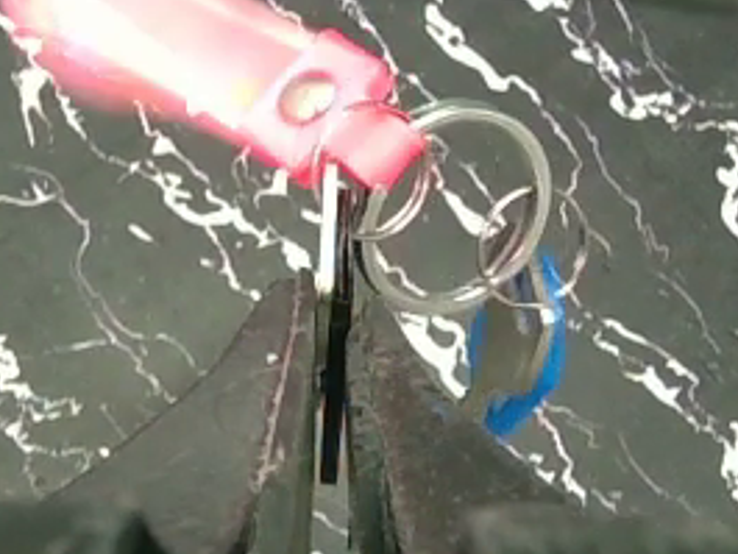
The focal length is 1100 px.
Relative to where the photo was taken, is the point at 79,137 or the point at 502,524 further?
the point at 79,137

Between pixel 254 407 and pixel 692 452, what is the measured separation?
14.28 inches

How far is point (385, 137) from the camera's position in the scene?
0.141 meters

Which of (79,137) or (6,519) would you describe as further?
(79,137)

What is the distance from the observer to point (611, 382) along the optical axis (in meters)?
0.437

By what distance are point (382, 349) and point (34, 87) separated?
353 millimetres

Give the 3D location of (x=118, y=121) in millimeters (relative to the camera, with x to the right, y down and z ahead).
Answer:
(-101, -63, 435)

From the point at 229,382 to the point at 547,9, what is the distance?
1.412 feet

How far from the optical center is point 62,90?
43.5 centimetres

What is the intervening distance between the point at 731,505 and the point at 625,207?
0.417 feet

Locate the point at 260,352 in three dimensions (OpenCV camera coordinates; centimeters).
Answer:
(-1.2, 0.8, 11.7)

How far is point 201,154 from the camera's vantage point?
1.433ft

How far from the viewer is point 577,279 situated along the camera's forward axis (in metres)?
0.452

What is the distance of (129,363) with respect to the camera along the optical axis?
1.307 ft

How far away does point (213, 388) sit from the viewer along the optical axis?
107mm

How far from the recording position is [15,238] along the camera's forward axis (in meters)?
0.407

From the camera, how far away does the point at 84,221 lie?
415 mm

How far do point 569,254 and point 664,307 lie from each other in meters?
0.044

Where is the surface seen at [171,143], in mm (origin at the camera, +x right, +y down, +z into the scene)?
(-80, -54, 436)

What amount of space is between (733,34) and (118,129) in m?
0.297

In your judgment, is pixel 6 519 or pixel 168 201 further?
pixel 168 201
